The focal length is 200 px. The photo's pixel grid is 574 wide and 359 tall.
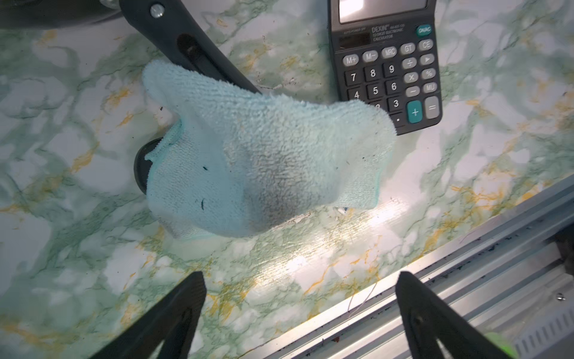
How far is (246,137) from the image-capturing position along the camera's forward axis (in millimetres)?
90

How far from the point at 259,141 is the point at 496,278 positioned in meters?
0.345

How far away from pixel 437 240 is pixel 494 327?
13.2 centimetres

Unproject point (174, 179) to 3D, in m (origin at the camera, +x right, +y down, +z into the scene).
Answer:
(-0.101, 0.008, 0.167)

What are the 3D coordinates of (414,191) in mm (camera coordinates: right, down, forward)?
(142, 25, 241)

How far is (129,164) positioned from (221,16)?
0.579ft

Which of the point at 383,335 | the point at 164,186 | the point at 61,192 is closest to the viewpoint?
the point at 164,186

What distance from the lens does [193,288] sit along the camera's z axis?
0.274 ft

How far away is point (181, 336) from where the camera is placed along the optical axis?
0.078 m

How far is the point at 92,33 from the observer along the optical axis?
20.1 cm

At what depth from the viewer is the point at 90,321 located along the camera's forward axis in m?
0.202

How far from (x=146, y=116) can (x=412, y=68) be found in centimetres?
28.6

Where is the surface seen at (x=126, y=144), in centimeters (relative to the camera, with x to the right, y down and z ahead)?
(-17.5, -2.3, 20.6)

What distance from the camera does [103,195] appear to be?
0.203 meters

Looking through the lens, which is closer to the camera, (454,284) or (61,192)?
(61,192)

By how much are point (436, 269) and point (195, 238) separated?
283mm

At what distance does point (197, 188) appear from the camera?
0.514ft

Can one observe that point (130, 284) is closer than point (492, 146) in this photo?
Yes

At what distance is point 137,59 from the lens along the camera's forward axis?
207mm

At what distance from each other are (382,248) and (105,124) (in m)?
0.325

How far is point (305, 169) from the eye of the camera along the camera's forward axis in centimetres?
9.3

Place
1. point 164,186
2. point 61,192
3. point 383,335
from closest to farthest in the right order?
1. point 164,186
2. point 61,192
3. point 383,335
